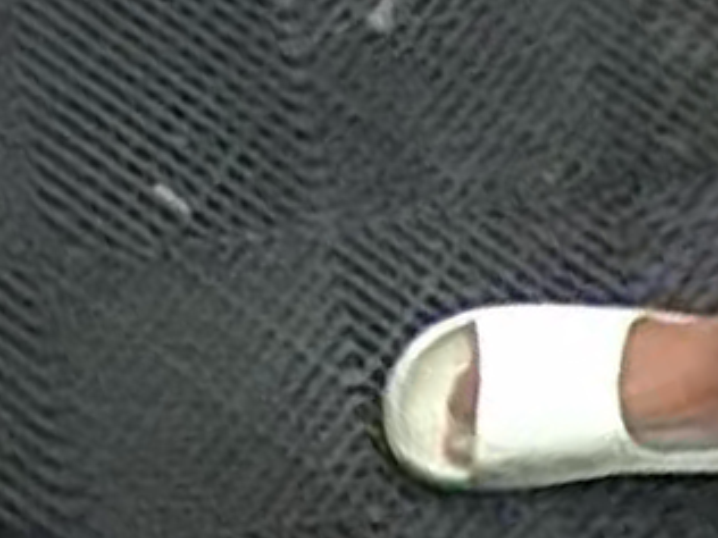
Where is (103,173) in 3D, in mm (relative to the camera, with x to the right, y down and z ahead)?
(-172, -64, 1147)

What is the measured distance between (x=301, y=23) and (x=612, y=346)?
30.7 centimetres

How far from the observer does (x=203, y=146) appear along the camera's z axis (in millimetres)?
1157

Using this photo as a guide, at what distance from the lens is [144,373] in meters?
1.133

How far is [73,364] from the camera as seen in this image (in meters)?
1.131

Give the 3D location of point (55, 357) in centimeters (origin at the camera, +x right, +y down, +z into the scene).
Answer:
(-20.1, 5.9, 113.1)

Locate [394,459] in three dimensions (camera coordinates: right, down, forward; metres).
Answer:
(0.023, 0.125, 1.135)

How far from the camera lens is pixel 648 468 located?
1.120 m

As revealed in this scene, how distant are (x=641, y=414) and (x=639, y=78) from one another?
10.55 inches

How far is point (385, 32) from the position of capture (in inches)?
46.95

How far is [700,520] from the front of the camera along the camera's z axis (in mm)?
1151

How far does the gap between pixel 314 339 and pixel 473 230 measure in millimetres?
131

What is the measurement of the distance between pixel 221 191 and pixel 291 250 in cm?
6.2

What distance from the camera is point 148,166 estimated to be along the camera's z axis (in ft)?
3.777

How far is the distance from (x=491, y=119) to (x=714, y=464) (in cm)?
27.1

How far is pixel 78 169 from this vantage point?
114.7cm

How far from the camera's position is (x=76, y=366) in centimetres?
113.0
